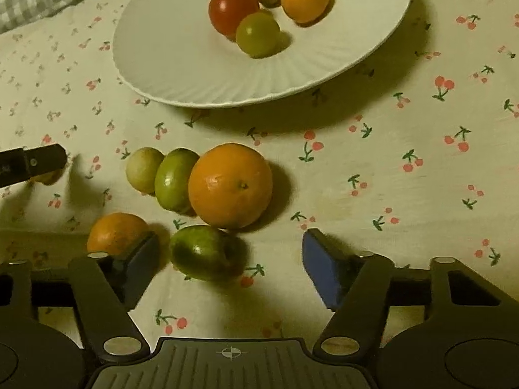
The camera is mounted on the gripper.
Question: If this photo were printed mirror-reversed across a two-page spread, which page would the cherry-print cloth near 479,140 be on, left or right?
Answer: Left.

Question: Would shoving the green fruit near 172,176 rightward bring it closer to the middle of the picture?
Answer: Yes.

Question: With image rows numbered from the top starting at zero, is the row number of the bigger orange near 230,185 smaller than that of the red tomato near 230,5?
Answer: No.

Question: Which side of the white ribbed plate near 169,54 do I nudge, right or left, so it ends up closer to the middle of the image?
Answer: Left.

